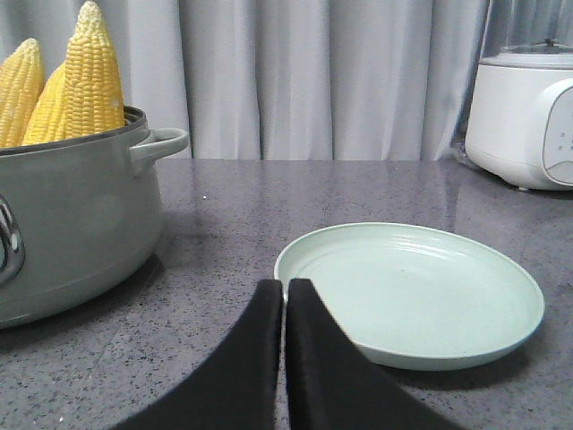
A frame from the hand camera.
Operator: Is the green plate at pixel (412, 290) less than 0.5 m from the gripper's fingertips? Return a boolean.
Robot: true
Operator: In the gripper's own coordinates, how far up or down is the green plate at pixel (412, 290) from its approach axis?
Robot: down 0.128 m
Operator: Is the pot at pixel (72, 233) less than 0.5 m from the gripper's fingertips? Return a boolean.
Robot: true
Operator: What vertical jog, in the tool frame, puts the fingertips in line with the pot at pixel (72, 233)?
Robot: down 0.059 m
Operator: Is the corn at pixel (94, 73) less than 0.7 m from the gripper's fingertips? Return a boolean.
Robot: true
